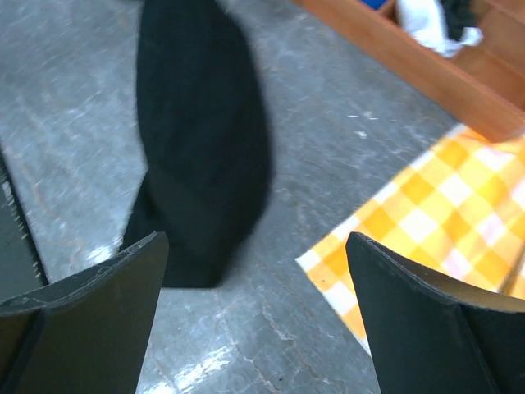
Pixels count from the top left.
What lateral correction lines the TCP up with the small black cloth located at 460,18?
Centering the tool tip on the small black cloth located at 460,18 calls for a sideways translation of 195 mm to the right.
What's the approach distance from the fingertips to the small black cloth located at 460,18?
Along the tool axis, the small black cloth located at 460,18 sits beyond the tool tip by 245 mm.
